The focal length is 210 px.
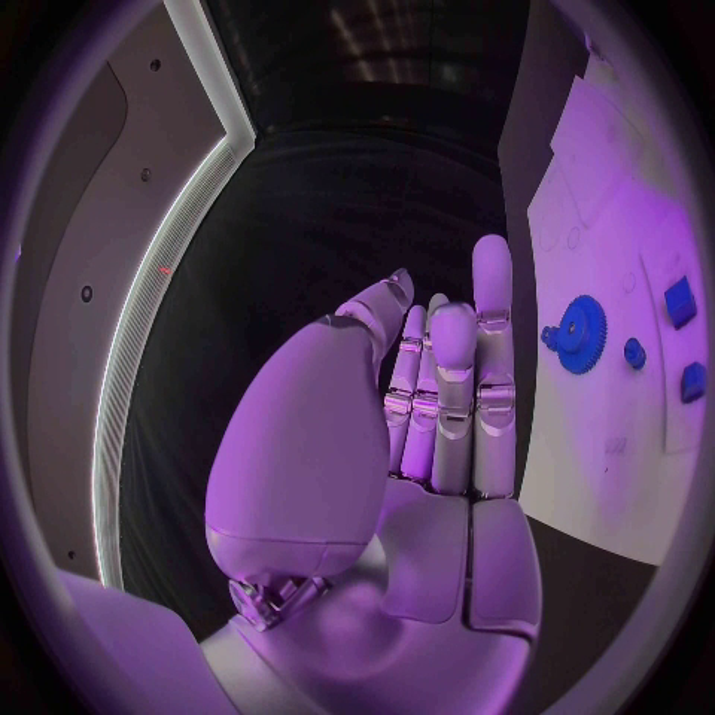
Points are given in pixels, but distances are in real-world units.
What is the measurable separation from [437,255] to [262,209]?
0.84m

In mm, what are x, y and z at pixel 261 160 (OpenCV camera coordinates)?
(-640, -1032, 981)

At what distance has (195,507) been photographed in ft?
1.96

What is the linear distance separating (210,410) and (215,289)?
453 millimetres

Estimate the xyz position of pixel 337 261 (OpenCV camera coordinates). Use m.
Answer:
(-0.079, -0.271, 0.674)

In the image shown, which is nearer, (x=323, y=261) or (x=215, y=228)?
(x=323, y=261)

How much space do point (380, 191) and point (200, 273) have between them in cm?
96.7

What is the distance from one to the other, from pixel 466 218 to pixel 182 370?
1316mm

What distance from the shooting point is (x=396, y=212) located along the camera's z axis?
2.195 ft

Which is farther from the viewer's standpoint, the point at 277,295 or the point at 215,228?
the point at 215,228

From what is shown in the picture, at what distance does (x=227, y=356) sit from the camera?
699mm

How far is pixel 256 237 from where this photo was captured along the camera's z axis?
79.9 cm

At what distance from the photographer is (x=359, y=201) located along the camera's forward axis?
2.341 ft

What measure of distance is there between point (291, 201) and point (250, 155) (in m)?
0.78

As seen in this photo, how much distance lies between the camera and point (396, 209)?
0.67 m

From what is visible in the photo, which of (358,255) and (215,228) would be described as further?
(215,228)

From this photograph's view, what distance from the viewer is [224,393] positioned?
67.0 centimetres

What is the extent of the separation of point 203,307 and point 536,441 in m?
1.17

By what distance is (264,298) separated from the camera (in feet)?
2.33

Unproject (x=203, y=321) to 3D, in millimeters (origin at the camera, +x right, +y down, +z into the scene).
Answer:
(-728, -139, 769)

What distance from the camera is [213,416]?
26.08 inches
